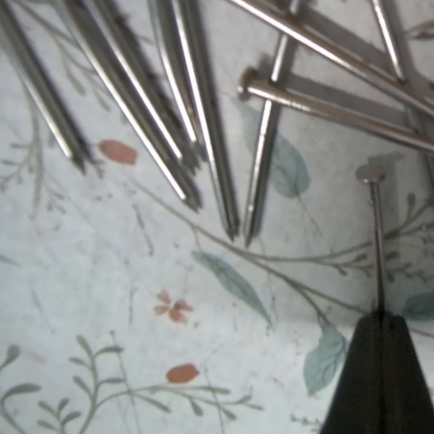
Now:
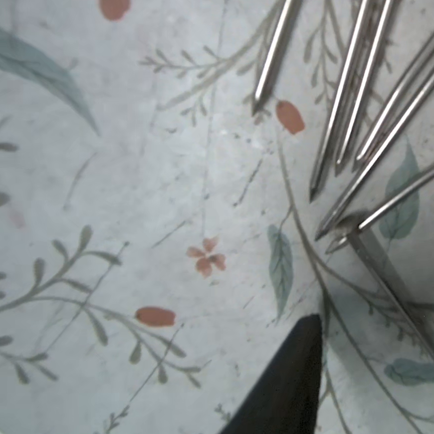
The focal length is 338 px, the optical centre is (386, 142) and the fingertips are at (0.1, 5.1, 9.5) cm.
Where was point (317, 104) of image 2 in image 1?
[127, 124]
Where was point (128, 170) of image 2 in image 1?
[60, 278]
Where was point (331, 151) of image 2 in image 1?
[169, 155]
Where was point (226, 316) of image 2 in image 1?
[230, 345]
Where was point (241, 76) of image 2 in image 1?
[54, 147]
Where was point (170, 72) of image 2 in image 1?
[11, 184]
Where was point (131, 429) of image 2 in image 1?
out of view
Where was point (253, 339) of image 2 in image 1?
[266, 351]
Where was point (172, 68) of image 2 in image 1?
[9, 180]
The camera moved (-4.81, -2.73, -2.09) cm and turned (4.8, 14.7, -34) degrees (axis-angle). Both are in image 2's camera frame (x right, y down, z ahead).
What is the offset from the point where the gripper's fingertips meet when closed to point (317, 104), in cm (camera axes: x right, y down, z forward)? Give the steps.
Match in image 1: (127, 124)
Lens distortion: small
Without the rotation = (127, 124) rotated by (-4.8, -14.7, 34) degrees = (32, -55)
Shift in x = 32 - 317 = -285 px
Pixels from centre = 32 - 386 = -354 px
Depth = (focal length × move right - pixels from centre × move ahead) / shift = (338 × (-4.81) - (-354) × (-2.09)) / (-285) = (-1625.78 - 739.86) / (-285) = -2365.64 / (-285) = 8.3 cm
Right of the camera = (x - centre x) × depth / focal length = (317 - 386) × 8.3 / 338 = -1.7 cm
Down from the camera = (y - centre y) × depth / focal length = (104 - 142) × 8.3 / 338 = -0.9 cm
From the fingertips = (right, down, depth) - fingertips = (-1.7, -0.9, 8.3) - (0.1, 5.1, 9.5) = (-1.8, -6.0, -1.2) cm
If I closed now, would that point be between the fingertips? no
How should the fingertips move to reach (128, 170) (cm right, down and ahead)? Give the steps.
Match in image 1: (60, 278)
Lens distortion: small
Without the rotation = (60, 278) rotated by (-4.8, -14.7, 34) degrees = (-221, 42)
Shift in x = -221 - 128 = -349 px
Pixels from centre = -221 - 386 = -607 px
Depth = (focal length × move right - pixels from centre × move ahead) / shift = (338 × (-4.81) - (-607) × (-2.09)) / (-349) = (-1625.78 - 1268.63) / (-349) = -2894.41 / (-349) = 8.3 cm
Right of the camera = (x - centre x) × depth / focal length = (128 - 386) × 8.3 / 338 = -6.3 cm
Down from the camera = (y - centre y) × depth / focal length = (170 - 142) × 8.3 / 338 = 0.7 cm
From the fingertips = (right, down, depth) - fingertips = (-6.3, 0.7, 8.3) - (0.1, 5.1, 9.5) = (-6.4, -4.4, -1.2) cm
If I closed now, would that point be between the fingertips? no
